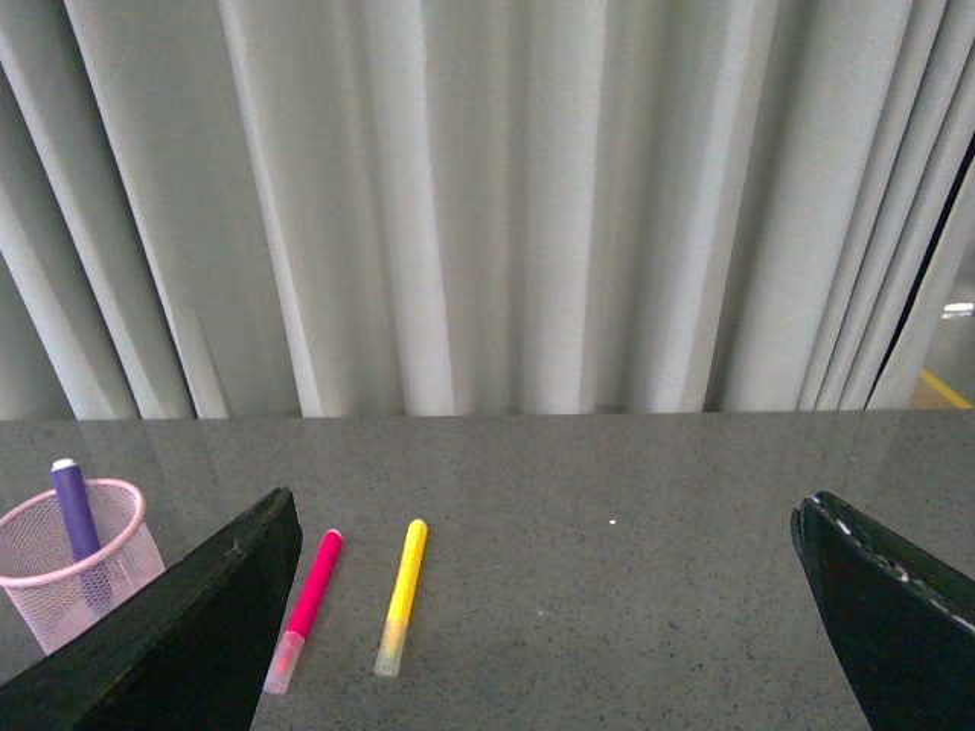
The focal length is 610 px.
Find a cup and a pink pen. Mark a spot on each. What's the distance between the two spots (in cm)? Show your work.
Cup: pixel (84, 567), depth ≈ 34.3 cm
Pink pen: pixel (308, 608), depth ≈ 42.1 cm
Difference across the image ≈ 11.8 cm
Depth difference = 42.1 − 34.3 = 7.8 cm
Total distance = √(difference across the image² + depth difference²) = √(11.8² + 7.8²) = 14.1 cm
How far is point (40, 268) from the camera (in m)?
0.561
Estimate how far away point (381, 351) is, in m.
0.692
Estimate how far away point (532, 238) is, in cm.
59.7
